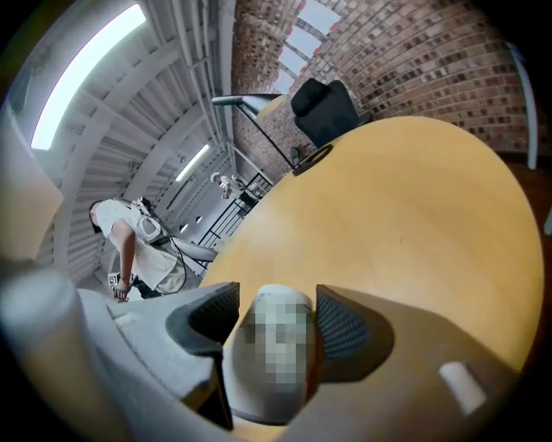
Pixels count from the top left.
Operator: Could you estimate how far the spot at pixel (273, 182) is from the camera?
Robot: 4.94m
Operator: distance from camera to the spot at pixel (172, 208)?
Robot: 4.14m
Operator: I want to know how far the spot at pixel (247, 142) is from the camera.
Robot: 3.52m
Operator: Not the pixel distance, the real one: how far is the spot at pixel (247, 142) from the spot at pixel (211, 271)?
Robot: 3.94m
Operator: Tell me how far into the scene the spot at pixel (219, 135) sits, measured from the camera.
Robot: 3.43m
